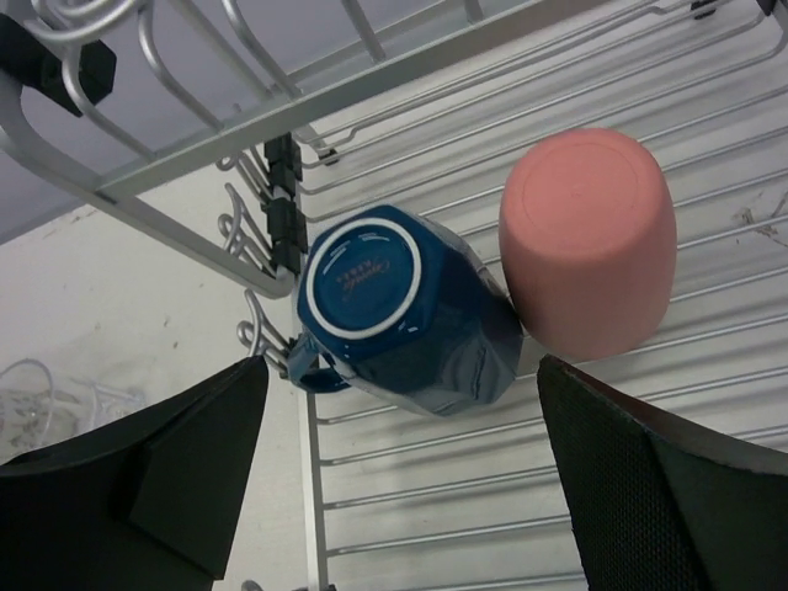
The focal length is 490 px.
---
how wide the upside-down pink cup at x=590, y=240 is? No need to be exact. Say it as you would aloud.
sixty-one millimetres
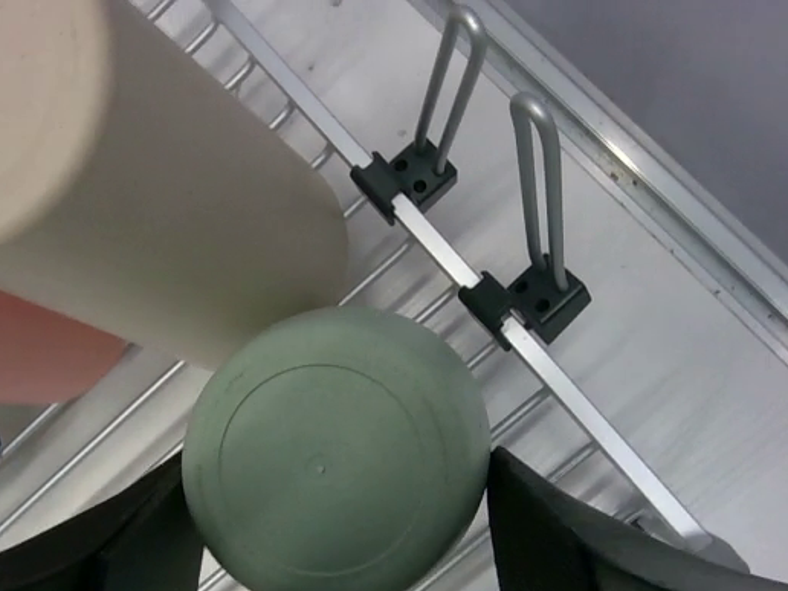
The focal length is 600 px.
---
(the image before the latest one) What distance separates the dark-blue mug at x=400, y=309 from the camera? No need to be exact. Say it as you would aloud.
one hundred sixty-six millimetres
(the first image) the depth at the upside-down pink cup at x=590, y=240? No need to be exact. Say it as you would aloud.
one hundred fifty-eight millimetres
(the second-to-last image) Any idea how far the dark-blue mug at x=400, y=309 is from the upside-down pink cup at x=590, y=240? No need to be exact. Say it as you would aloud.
sixty-six millimetres
